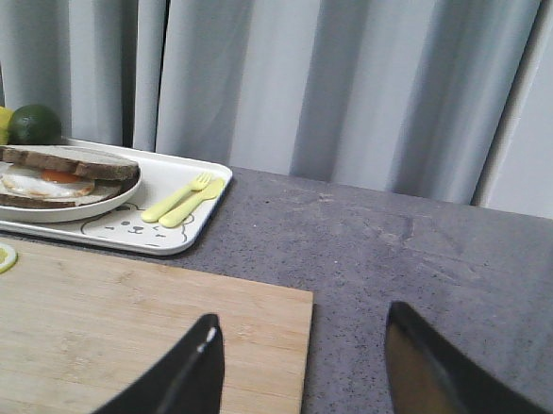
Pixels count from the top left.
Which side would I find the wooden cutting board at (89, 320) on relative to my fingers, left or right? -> Left, no doubt.
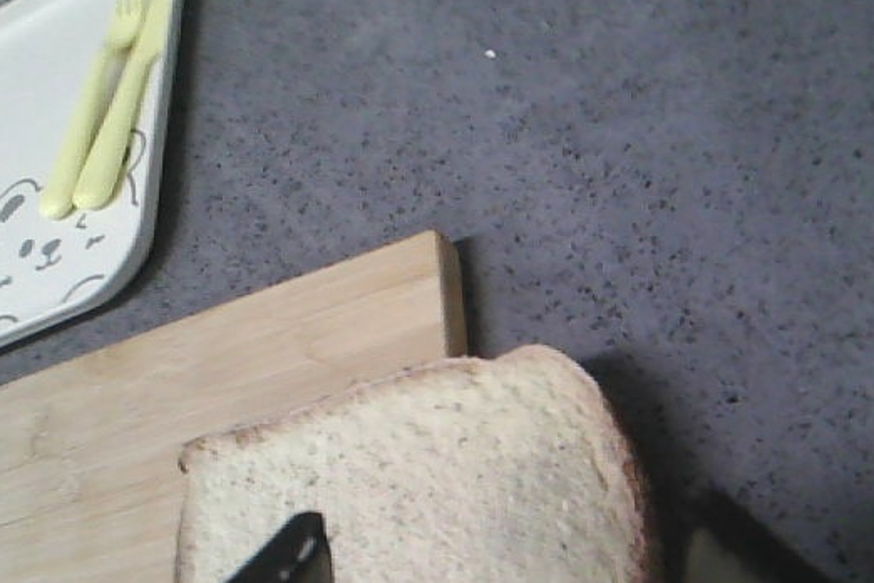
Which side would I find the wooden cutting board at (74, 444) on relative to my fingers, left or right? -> Left, no doubt.
